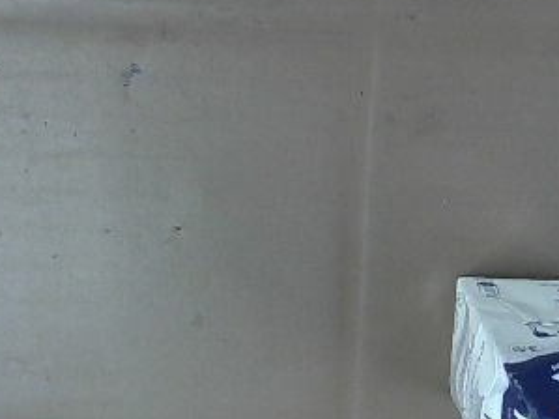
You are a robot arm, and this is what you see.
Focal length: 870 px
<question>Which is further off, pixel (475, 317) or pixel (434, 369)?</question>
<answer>pixel (434, 369)</answer>
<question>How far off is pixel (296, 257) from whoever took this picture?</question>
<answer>approximately 0.453 metres</answer>
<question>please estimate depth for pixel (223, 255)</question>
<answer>approximately 0.454 metres</answer>
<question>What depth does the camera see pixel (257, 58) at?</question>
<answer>approximately 0.428 metres</answer>
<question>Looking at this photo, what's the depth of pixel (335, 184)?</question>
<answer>approximately 0.442 metres</answer>
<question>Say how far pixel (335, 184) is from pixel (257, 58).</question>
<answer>approximately 0.074 metres</answer>
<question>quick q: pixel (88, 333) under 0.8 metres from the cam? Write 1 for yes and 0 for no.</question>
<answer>1</answer>
